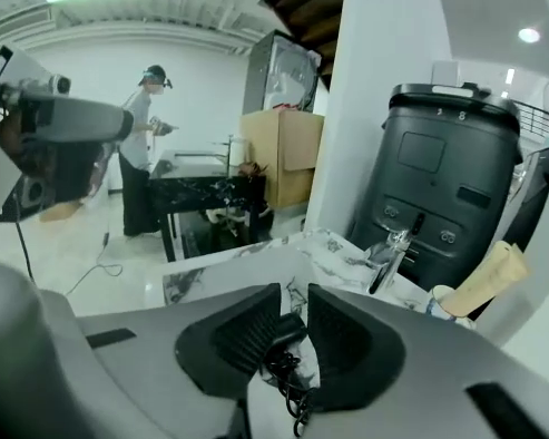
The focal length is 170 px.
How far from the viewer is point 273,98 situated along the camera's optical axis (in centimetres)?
119.0

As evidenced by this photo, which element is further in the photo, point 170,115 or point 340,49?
point 170,115

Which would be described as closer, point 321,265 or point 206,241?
point 321,265

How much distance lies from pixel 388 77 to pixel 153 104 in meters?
2.880

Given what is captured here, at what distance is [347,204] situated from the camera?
899 mm

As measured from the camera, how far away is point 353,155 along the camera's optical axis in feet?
2.427

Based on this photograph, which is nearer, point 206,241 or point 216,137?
point 206,241

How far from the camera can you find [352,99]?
574 mm

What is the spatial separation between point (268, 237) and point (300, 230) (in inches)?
10.91

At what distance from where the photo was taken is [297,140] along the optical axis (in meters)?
0.674

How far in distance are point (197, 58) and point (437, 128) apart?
3132 millimetres

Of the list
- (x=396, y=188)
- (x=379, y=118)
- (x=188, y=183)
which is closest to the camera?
(x=396, y=188)

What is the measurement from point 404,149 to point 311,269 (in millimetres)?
534

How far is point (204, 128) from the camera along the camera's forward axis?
244.4 cm

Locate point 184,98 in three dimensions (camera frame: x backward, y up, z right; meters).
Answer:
(-2.057, 1.784, -1.443)

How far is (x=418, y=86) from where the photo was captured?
32.2 cm

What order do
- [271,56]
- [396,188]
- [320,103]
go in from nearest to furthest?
1. [396,188]
2. [271,56]
3. [320,103]

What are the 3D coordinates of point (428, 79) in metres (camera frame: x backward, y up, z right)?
(-0.836, 1.273, 1.398)

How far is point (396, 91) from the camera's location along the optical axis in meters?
0.405

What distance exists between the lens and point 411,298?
10.28 inches

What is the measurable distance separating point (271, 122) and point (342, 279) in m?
0.676

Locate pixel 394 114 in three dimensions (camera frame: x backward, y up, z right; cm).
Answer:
(-47.5, 40.6, 46.4)

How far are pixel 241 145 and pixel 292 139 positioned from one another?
0.332m
